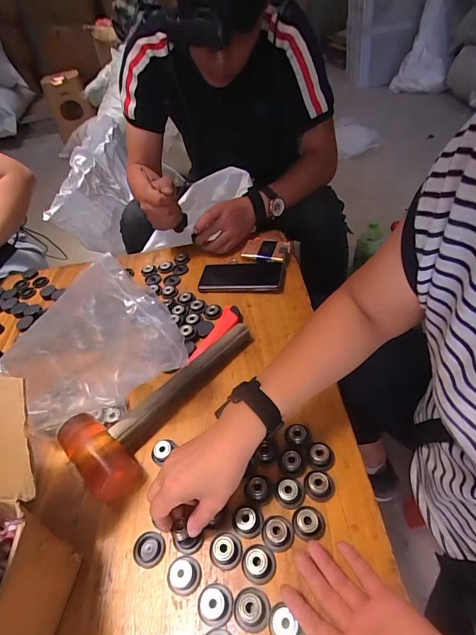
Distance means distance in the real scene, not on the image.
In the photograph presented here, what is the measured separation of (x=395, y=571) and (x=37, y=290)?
31.55 inches

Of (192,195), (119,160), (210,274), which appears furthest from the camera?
(119,160)

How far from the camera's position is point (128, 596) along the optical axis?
0.368m

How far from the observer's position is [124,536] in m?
0.408

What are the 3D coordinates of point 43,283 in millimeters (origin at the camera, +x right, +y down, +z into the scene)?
(-440, -77, 819)

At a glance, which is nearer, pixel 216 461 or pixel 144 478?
pixel 216 461

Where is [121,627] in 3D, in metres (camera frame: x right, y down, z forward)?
(-0.113, 0.299, 0.350)

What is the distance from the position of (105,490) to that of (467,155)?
45.9cm

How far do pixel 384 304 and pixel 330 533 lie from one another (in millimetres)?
245

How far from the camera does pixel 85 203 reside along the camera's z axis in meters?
1.076

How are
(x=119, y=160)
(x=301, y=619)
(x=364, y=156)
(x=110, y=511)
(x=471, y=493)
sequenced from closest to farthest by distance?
(x=301, y=619) → (x=471, y=493) → (x=110, y=511) → (x=119, y=160) → (x=364, y=156)

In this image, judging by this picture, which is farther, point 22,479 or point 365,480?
point 365,480

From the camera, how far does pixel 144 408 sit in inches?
18.96

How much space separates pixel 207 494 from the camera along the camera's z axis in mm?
350

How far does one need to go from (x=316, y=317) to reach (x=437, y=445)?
9.35 inches

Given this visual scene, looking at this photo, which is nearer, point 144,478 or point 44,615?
point 44,615

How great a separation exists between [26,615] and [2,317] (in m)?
0.603

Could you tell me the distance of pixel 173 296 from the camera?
0.698 metres

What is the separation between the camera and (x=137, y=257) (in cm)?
83.3

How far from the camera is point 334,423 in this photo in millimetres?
456

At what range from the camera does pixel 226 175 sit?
1004mm

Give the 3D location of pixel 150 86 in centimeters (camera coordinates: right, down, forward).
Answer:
(-23.2, -61.4, 96.2)

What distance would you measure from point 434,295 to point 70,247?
138.9 centimetres
